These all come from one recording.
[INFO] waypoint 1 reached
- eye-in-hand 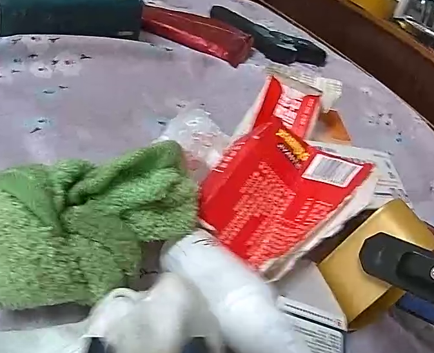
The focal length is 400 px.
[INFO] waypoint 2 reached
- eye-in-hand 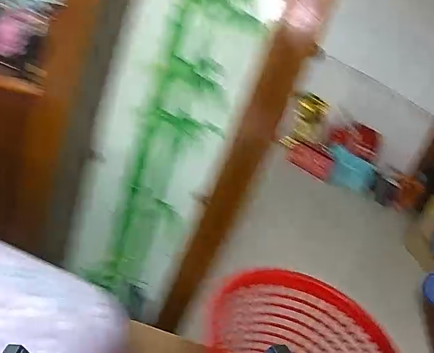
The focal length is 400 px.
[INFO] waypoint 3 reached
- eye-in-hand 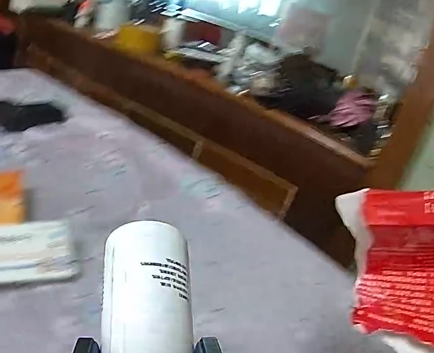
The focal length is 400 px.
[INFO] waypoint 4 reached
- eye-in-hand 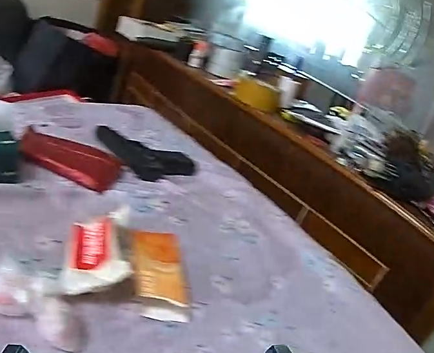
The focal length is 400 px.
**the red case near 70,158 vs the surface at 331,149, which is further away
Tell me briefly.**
The farther one is the surface at 331,149.

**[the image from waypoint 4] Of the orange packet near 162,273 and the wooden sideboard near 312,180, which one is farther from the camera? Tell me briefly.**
The wooden sideboard is more distant.

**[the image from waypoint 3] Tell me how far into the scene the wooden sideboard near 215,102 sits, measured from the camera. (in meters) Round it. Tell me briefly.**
The wooden sideboard near 215,102 sits about 0.76 m away.

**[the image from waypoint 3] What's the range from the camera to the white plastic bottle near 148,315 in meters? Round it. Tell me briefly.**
I'd estimate 0.11 m.

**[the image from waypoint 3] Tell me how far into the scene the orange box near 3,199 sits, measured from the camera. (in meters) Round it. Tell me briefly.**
I'd say 0.35 m.

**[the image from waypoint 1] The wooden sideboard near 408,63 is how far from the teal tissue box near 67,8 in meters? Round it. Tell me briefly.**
Estimated: 0.63 m.

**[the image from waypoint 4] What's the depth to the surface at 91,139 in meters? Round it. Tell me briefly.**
The depth is 0.64 m.

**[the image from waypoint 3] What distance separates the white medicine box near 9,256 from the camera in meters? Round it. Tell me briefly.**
The depth is 0.28 m.

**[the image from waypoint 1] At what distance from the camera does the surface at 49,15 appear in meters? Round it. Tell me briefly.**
Around 0.33 m.

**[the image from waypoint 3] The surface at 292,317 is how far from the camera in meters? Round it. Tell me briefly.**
Somewhere near 0.37 m.

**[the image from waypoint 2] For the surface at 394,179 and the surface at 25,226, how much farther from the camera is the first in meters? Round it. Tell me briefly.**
Around 3.25 m deeper.

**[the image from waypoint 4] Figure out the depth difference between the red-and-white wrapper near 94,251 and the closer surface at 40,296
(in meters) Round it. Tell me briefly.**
0.08 m farther.

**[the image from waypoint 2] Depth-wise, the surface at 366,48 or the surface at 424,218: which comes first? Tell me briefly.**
the surface at 424,218

